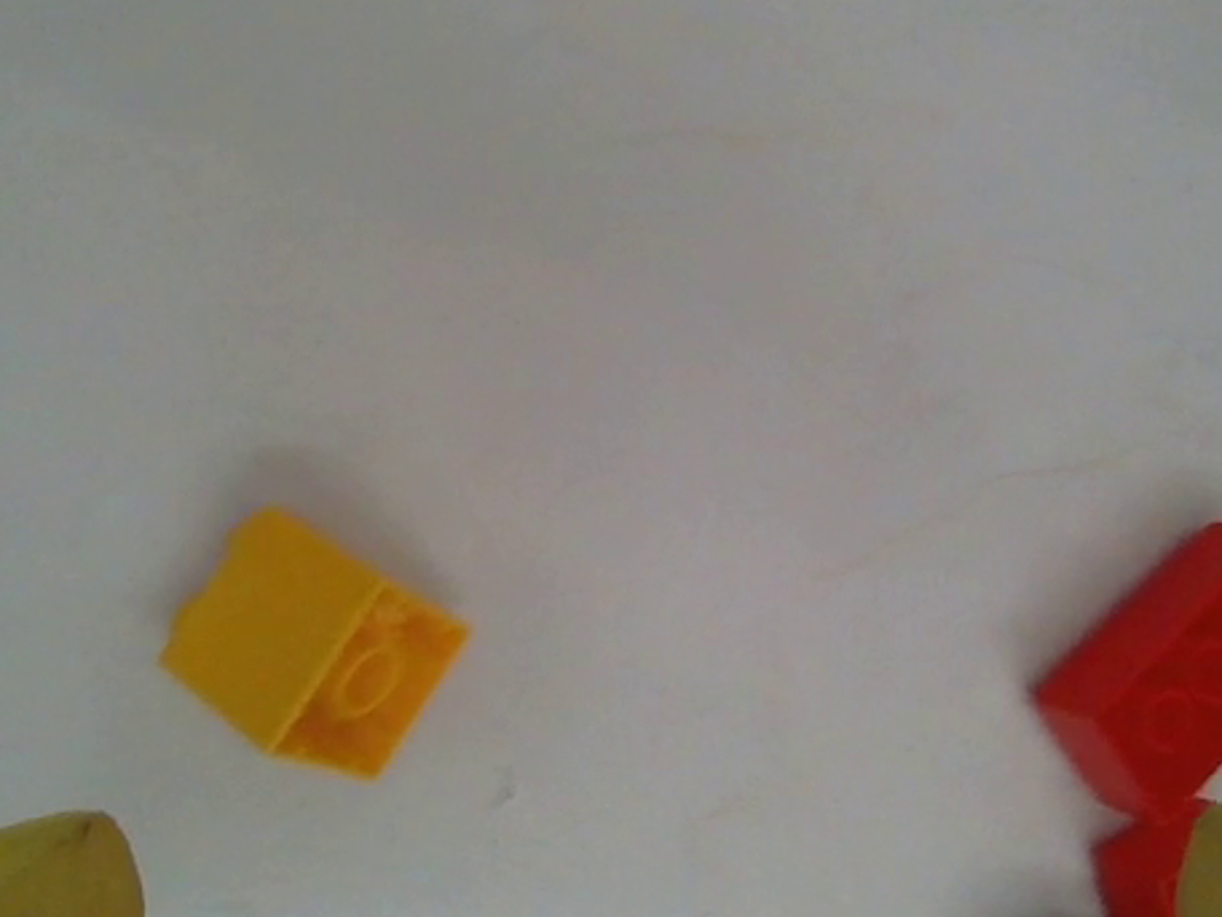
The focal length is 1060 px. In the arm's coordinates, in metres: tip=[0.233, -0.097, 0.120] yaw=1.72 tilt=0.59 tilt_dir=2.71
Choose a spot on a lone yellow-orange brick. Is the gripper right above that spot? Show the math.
Lone yellow-orange brick: at (320, 644)
Where the gripper would land: (457, 682)
Error right in the image: about -0.026 m
Error up in the image: about 0.012 m
Image right, in the arm's axes = (cos(yaw), sin(yaw)) = (cos(1.72), sin(1.72)) = (-0.149, 0.989)
Image up, in the arm's axes = (-sin(yaw), cos(yaw)) = (-0.989, -0.149)
Move = error right * image right + error up * image up = -0.026 * (-0.149, 0.989) + 0.012 * (-0.989, -0.149) = (-0.008, -0.028) m
Target = tip + move = (0.233, -0.097) + (-0.008, -0.028) = (0.225, -0.125) m
Length of the move = sqrt((-0.008)^2 + (-0.028)^2) = 0.029 m
Lined up (within 0.02 m)? 0.029 >= 0.02, so no
